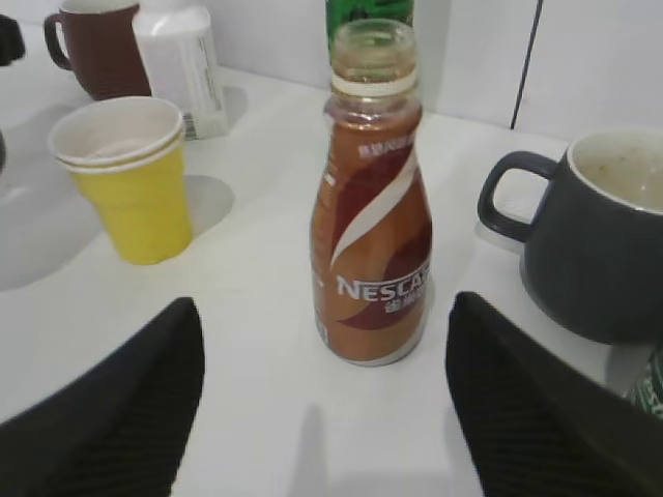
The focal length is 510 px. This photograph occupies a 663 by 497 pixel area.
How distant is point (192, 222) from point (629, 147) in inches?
9.90

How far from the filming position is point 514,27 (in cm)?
36.3

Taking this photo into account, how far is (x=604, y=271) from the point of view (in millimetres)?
212

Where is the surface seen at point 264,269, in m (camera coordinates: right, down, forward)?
(-0.039, 0.023, 0.288)

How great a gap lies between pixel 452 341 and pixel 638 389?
10.1 centimetres

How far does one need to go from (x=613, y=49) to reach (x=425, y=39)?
132 mm

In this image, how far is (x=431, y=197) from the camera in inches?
13.05

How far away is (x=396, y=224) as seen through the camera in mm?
184

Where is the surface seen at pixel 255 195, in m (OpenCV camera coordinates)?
(-0.053, -0.023, 0.344)

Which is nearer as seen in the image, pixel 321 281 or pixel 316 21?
pixel 321 281

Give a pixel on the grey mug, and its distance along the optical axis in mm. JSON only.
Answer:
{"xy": [595, 232], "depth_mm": 208}

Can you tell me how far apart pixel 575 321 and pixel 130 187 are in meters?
0.227

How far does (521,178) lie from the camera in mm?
348

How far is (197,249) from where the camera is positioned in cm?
30.6

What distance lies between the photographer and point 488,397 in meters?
0.097

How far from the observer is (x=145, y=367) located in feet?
0.289

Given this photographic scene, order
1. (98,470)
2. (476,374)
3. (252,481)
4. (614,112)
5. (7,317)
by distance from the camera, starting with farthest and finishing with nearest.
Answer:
(614,112) > (7,317) > (252,481) > (476,374) > (98,470)

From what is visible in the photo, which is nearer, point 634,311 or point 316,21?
point 634,311
